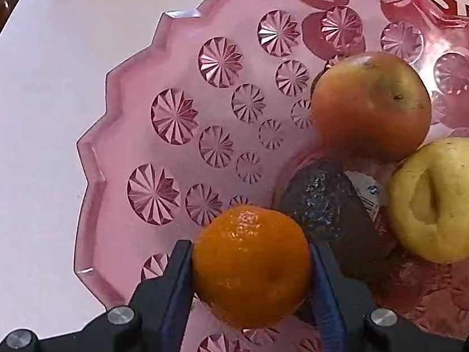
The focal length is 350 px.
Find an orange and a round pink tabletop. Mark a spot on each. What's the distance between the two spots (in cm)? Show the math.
Orange: pixel (250, 265), depth: about 9.8 cm
Round pink tabletop: pixel (33, 95), depth: about 23.1 cm
Difference across the image: about 18.6 cm
Depth difference = 23.1 - 9.8 = 13.3 cm
Distance = sqrt(difference across the image^2 + depth difference^2) = sqrt(18.6^2 + 13.3^2) = 22.9 cm
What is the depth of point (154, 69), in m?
0.170
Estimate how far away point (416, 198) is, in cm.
16.0
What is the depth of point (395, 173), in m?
0.178
